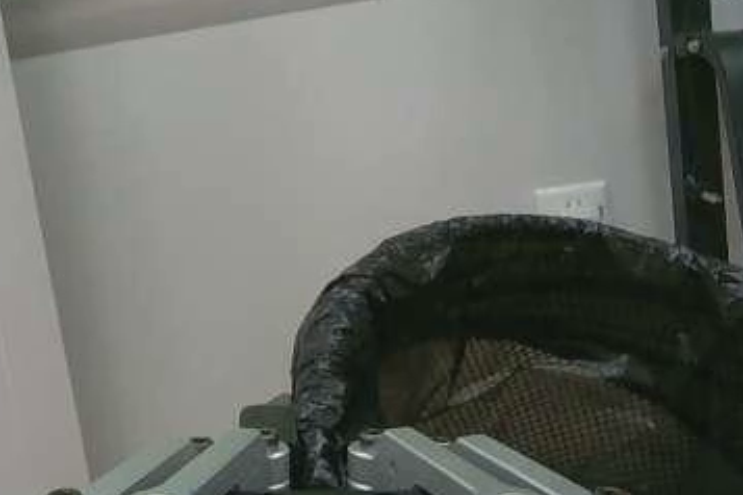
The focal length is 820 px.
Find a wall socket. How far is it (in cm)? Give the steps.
Pixel: (585, 200)
Opposite edges: (535, 201), (608, 201)
Apparent size = 608 - 535 = 73 px
True size ~ 9.2 cm
Depth = focal length * true size / apparent size = 820 * 9.2 / 73 = 103.3 cm
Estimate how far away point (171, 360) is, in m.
1.060
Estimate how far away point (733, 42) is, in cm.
74.8
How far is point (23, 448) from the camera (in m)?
0.646
